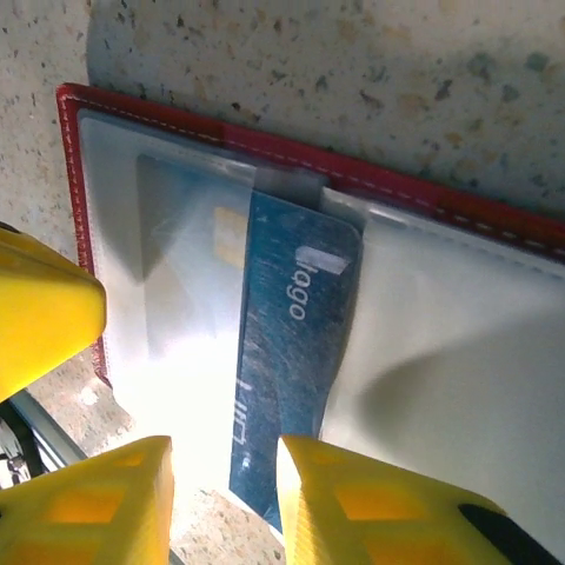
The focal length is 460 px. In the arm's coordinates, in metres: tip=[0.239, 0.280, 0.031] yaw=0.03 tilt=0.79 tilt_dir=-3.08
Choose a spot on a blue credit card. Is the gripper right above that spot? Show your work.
Blue credit card: pixel (293, 331)
Spot straight below the gripper: (263, 428)
Error right in the picture ≈ 0.006 m
Error up in the picture ≈ 0.028 m
Picture right, in the arm's axes = (cos(yaw), sin(yaw)) = (cos(0.03), sin(0.03)) = (1.000, 0.030)
Picture up, in the arm's axes = (-sin(yaw), cos(yaw)) = (-0.030, 1.000)
Move = error right * picture right + error up * picture up = 0.006 * (1.000, 0.030) + 0.028 * (-0.030, 1.000) = (0.005, 0.028) m
New position = tip + move = (0.239, 0.280) + (0.005, 0.028) = (0.244, 0.308) m
Length of the move = sqrt(0.005^2 + 0.028^2) = 0.028 m
Lined up (within 0.02 m)? 0.028 >= 0.02, so no
